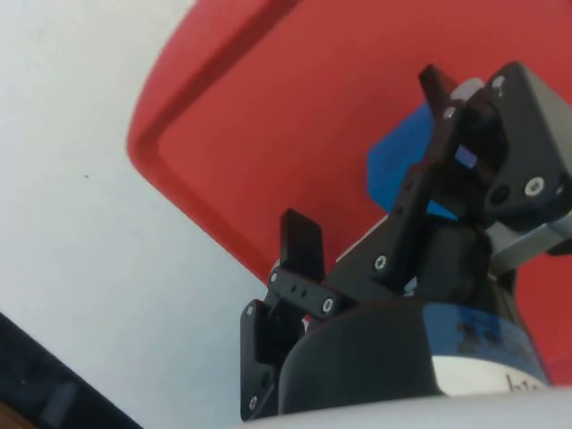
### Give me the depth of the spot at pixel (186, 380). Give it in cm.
50.0 centimeters

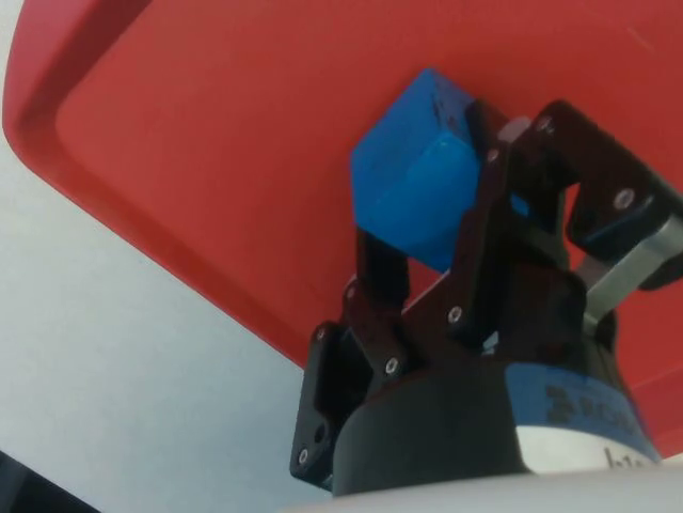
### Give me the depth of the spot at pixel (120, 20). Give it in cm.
24.3 centimeters

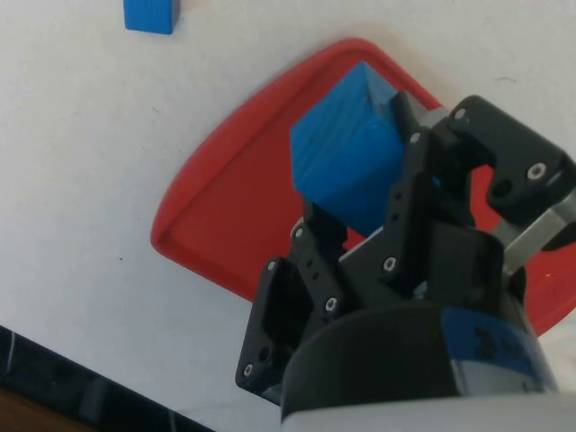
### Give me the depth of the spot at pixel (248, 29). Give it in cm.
36.2 centimeters

